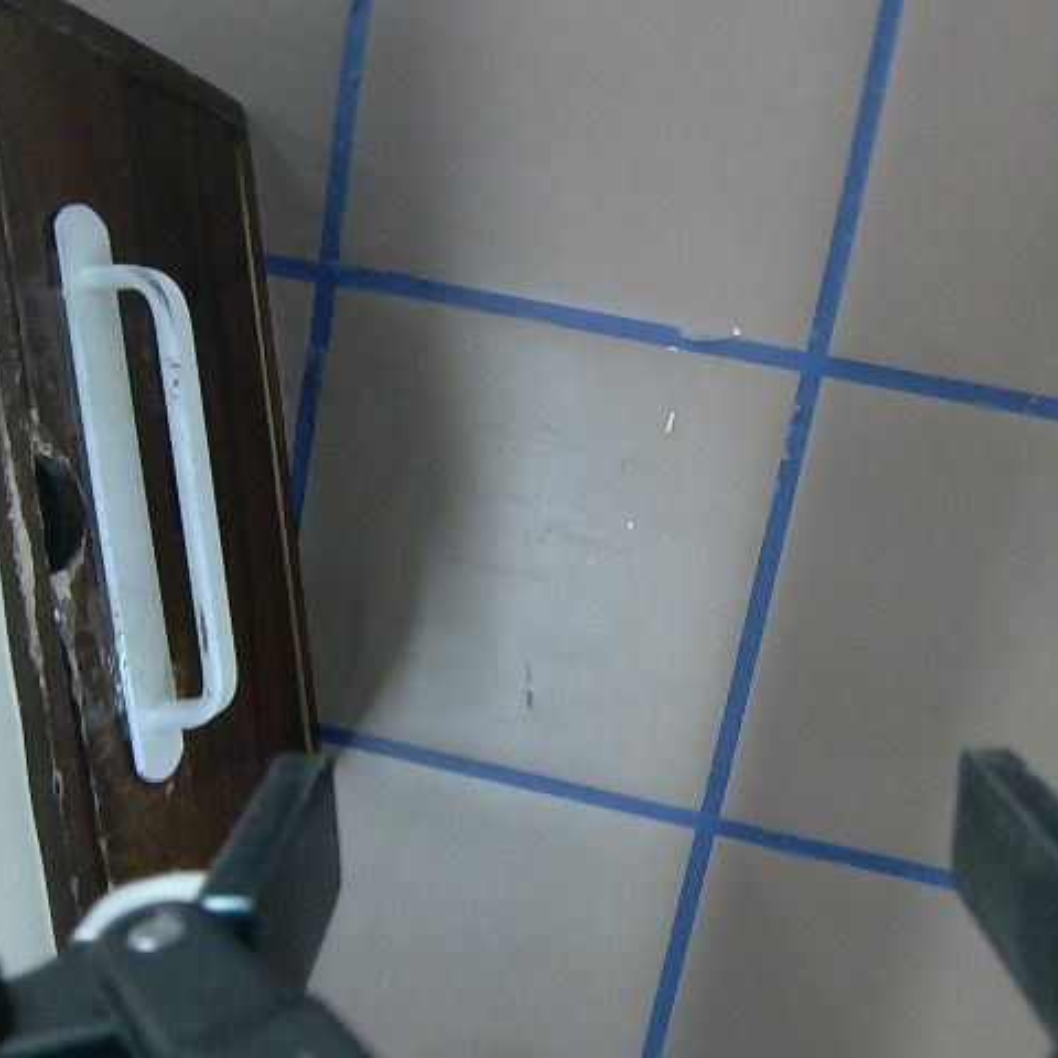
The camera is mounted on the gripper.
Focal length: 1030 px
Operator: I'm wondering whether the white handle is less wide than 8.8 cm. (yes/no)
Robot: yes
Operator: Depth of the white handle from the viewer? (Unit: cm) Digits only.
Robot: 36.5
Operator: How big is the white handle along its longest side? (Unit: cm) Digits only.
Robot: 16.0
